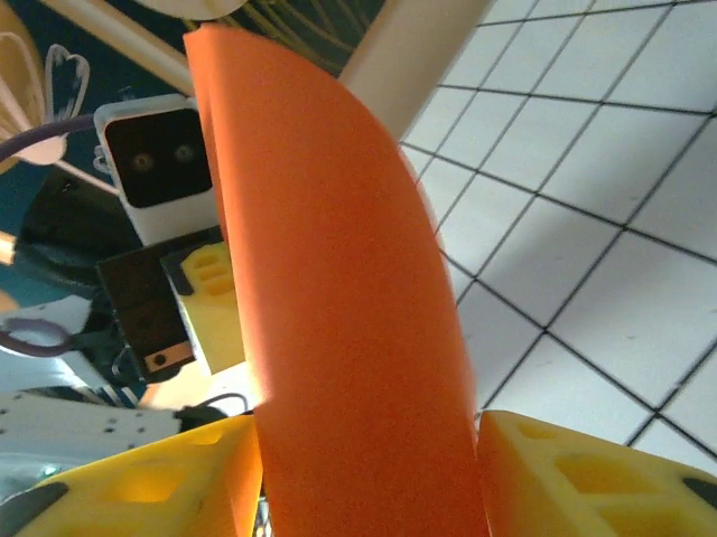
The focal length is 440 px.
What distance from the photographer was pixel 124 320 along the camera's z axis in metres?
0.205

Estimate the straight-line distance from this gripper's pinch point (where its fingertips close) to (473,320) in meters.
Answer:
0.345

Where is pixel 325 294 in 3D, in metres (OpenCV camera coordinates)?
(-0.006, 0.004, 0.083)

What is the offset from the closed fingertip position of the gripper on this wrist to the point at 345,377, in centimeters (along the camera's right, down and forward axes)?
(-0.4, -1.5, -1.2)

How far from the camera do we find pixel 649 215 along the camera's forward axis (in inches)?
12.93

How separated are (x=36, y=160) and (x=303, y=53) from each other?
0.390 m

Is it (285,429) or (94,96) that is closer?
(285,429)

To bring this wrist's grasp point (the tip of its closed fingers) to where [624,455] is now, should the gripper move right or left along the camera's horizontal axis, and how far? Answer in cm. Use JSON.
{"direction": "right", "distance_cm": 4.0}

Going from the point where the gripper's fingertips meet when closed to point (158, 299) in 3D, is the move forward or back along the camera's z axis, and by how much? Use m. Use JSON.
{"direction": "forward", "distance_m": 0.118}

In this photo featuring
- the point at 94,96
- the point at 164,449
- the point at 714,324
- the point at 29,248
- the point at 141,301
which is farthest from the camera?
the point at 94,96

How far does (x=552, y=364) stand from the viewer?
1.115 ft

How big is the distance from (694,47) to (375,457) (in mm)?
444

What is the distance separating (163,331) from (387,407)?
0.167 meters

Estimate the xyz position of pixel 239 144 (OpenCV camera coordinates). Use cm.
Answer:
(-2.4, -2.6, 8.8)

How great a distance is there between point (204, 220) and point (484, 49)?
1.767 feet

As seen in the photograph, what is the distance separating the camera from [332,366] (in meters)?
0.082

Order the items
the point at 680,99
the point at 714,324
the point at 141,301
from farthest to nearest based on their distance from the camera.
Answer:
1. the point at 680,99
2. the point at 714,324
3. the point at 141,301

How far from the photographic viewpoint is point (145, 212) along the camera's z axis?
20.3cm

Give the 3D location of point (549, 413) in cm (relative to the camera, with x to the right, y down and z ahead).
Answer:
(14.2, 10.4, 32.6)

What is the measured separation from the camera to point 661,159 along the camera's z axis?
33.9 centimetres

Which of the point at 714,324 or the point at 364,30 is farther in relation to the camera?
the point at 364,30

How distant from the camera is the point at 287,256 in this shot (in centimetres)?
8.5

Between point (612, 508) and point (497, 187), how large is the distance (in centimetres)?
44.5

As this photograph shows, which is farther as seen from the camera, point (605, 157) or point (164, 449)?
point (605, 157)

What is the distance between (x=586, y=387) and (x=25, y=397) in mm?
497

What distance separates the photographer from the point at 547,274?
37.7 cm

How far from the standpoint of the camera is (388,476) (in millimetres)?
80
